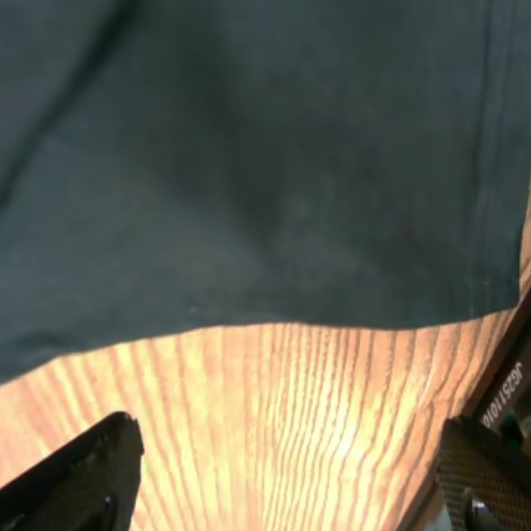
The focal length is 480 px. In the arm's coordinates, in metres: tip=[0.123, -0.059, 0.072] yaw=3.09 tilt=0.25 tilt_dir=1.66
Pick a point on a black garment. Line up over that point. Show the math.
Black garment: at (124, 170)
Going straight down, the gripper lands at: (282, 217)
Offset right in the image ≈ -0.048 m
Offset up in the image ≈ 0.017 m
Image right, in the arm's axes = (cos(yaw), sin(yaw)) = (cos(3.09), sin(3.09)) = (-0.999, 0.052)
Image up, in the arm's axes = (-sin(yaw), cos(yaw)) = (-0.052, -0.999)
Move = offset right × image right + offset up × image up = -0.048 × (-0.999, 0.052) + 0.017 × (-0.052, -0.999) = (0.047, -0.019) m
Target = tip + move = (0.123, -0.059) + (0.047, -0.019) = (0.170, -0.078) m
Length of the move = √(0.047² + (-0.019)²) = 0.051 m
Lined up to begin with (within 0.02 m)? 0.051 ≥ 0.02, so no
